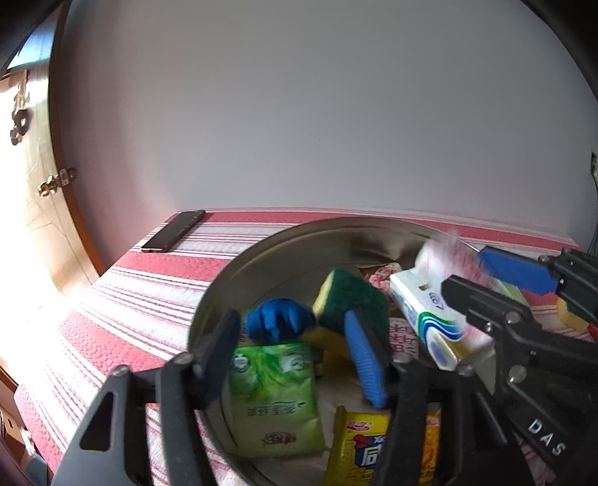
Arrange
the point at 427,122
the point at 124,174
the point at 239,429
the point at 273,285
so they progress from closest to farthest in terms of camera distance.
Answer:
the point at 239,429
the point at 273,285
the point at 427,122
the point at 124,174

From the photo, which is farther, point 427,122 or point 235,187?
point 235,187

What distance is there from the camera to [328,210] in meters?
0.429

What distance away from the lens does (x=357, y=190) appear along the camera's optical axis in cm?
40.1

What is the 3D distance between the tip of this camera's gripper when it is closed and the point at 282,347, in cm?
2.1

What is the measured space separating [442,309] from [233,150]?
0.427m

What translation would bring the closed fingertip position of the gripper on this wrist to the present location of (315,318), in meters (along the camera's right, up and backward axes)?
(0.014, -0.004, -0.009)

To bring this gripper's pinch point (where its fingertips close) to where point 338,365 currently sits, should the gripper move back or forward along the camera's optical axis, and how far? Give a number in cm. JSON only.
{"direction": "forward", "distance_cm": 2.9}

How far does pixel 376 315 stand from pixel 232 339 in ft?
0.325

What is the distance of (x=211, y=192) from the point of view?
46.9cm

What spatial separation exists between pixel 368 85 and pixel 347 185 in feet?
0.628

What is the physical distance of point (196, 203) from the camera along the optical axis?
49.3cm

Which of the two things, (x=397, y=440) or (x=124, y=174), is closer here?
(x=397, y=440)

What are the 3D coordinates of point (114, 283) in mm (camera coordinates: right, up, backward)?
(-293, -45, -291)

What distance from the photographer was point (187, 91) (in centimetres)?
34.2

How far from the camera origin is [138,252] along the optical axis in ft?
1.205

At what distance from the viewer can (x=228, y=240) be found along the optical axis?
367 millimetres

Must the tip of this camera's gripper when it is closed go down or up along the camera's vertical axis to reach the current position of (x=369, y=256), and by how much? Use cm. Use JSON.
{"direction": "up", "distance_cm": 3.4}

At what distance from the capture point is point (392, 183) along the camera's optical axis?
376mm

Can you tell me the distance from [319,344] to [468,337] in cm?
9.9

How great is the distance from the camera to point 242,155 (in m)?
0.407

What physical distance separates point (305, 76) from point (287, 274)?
0.329 m

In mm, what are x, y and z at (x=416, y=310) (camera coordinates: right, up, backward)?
(88, -38, -144)

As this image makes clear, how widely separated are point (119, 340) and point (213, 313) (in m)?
0.159

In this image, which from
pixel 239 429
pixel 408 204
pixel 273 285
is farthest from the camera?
pixel 408 204

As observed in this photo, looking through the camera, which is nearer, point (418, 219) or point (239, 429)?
point (239, 429)

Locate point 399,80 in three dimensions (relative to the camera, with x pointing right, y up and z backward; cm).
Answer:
(17.6, 29.0, -26.4)
